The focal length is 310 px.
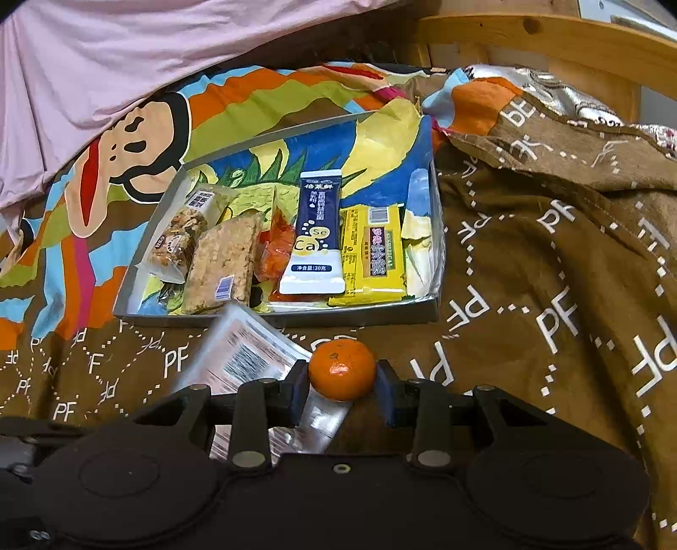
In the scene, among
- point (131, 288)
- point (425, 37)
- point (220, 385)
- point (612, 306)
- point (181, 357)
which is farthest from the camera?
point (425, 37)

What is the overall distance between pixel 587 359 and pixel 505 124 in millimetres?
210

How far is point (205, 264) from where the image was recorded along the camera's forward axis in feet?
0.905

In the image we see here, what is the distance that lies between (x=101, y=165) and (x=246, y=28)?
36.4 centimetres

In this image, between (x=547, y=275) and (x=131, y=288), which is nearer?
(x=547, y=275)

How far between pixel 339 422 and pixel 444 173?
21.8cm

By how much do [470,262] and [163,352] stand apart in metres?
0.280

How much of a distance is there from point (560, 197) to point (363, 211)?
0.162 metres

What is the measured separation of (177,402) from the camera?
0.263ft

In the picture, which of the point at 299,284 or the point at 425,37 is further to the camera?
the point at 425,37

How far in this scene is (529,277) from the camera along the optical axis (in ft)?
0.568

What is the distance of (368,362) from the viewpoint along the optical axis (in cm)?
13.3

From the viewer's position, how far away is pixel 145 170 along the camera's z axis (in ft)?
1.357

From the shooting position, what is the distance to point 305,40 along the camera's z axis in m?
0.524

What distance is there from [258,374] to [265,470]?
0.398 ft

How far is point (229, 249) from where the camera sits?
27.1 centimetres

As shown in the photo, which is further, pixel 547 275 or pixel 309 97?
pixel 309 97

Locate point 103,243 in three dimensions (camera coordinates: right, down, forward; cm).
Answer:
(-35.8, -7.2, 37.2)

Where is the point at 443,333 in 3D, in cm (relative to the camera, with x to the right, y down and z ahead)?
(6.2, 2.5, 18.5)

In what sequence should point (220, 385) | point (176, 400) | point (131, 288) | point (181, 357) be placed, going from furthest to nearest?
point (131, 288) → point (181, 357) → point (220, 385) → point (176, 400)

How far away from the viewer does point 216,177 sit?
1.347 ft

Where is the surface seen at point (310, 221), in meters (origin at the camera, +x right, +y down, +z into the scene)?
(-0.026, -0.060, 0.260)

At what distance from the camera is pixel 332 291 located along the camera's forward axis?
21.5 cm
